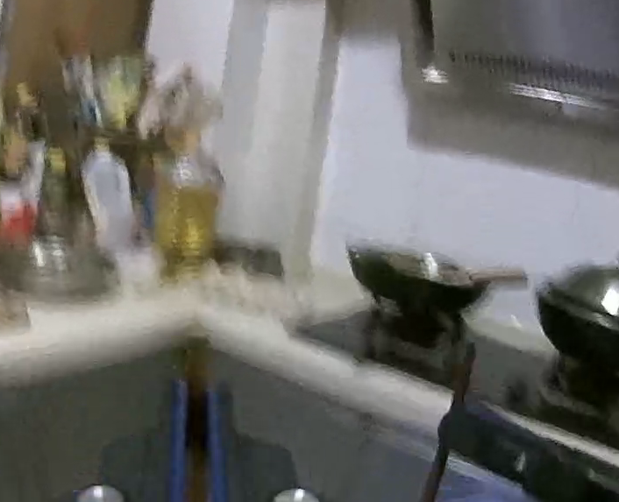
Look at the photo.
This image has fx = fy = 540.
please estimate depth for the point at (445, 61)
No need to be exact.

Somewhere near 112 cm.

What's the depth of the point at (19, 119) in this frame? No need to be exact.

Somewhere near 115 cm.

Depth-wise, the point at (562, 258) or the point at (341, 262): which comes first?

The point at (562, 258) is the nearer one.

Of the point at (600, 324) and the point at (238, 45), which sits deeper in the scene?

The point at (238, 45) lies farther out.

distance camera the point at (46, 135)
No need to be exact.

115 cm, roughly.

